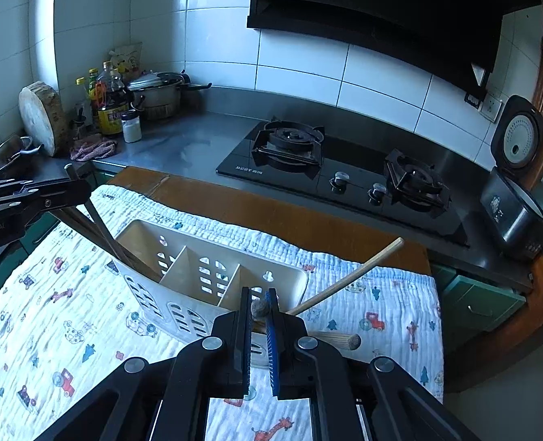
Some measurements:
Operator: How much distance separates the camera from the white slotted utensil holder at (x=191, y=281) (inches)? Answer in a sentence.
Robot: As far as I can tell, the white slotted utensil holder at (x=191, y=281) is 10.8 in from the camera.
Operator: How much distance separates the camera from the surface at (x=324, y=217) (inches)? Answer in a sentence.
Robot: As far as I can tell, the surface at (x=324, y=217) is 20.9 in from the camera.
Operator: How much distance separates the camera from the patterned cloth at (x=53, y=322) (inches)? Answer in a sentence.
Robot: As far as I can tell, the patterned cloth at (x=53, y=322) is 9.8 in from the camera.
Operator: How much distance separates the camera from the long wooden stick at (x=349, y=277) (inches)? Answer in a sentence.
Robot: As far as I can tell, the long wooden stick at (x=349, y=277) is 7.4 in from the camera.
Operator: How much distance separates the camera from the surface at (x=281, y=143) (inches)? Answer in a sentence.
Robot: As far as I can tell, the surface at (x=281, y=143) is 28.5 in from the camera.
